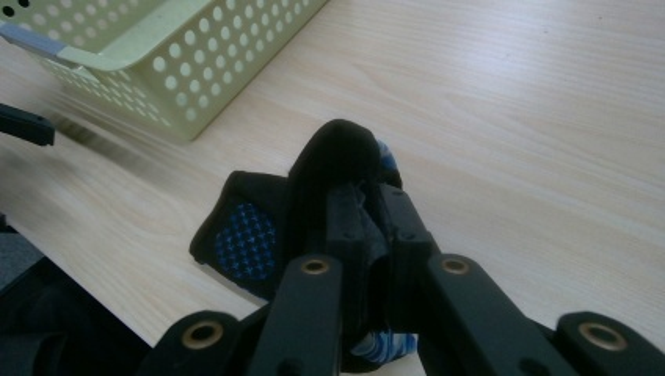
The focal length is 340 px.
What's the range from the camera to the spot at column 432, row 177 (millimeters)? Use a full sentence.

The camera is separated from the spot at column 432, row 177 by 227 millimeters.

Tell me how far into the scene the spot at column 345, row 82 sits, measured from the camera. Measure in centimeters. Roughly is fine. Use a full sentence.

The camera sees the spot at column 345, row 82 at a depth of 29 centimeters.

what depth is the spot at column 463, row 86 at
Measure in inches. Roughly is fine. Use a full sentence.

Looking through the camera, the spot at column 463, row 86 is about 10 inches away.

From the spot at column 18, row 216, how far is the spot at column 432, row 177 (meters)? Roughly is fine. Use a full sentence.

Measured point to point, the spot at column 18, row 216 and the spot at column 432, row 177 are 0.31 meters apart.

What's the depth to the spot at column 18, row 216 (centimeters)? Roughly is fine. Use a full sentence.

The spot at column 18, row 216 lies at roughly 26 centimeters from the camera.

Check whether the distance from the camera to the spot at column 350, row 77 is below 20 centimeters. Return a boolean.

false

